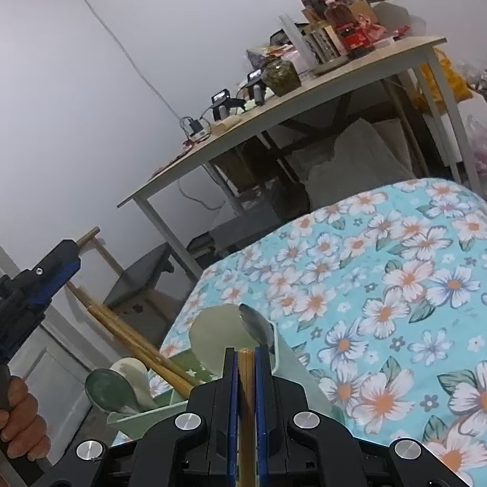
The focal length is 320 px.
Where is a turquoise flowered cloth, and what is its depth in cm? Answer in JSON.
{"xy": [395, 293], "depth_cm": 36.5}
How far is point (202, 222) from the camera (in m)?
2.25
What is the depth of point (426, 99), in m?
1.01
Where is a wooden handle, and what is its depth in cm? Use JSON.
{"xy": [247, 442], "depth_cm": 9.6}
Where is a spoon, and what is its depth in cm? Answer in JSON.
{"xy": [256, 324], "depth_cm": 22.3}
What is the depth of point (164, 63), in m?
1.94
